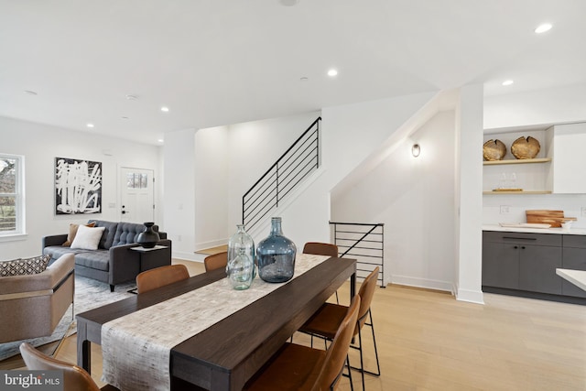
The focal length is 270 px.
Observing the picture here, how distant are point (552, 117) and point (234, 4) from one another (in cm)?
426

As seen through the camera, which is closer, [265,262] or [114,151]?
[265,262]

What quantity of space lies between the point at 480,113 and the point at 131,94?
4.66 m

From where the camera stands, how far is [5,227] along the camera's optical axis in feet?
16.9

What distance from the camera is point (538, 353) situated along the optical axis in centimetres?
235

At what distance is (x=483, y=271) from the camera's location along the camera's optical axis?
377 cm

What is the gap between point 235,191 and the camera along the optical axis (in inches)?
259

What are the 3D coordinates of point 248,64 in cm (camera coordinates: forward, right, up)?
(295, -48, 141)

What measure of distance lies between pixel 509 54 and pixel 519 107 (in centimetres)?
150

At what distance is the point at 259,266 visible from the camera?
1.72 meters

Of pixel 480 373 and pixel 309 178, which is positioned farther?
pixel 309 178

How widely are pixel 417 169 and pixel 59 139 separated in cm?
717

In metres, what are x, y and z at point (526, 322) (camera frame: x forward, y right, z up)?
(2.92, 2.49, -1.36)

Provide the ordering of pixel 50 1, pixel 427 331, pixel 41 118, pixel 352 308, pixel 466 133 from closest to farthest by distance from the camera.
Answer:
pixel 352 308
pixel 50 1
pixel 427 331
pixel 466 133
pixel 41 118

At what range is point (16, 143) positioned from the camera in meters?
5.22

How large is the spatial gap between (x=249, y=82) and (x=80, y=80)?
2081 millimetres

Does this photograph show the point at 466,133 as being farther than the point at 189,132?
No

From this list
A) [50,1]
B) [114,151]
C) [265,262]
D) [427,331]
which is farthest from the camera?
[114,151]

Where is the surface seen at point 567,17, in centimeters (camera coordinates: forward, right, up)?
(219, 220, 143)

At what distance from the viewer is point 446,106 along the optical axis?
408 centimetres

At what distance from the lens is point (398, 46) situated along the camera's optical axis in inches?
101

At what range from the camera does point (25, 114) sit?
489 centimetres

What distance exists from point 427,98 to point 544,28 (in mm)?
1357
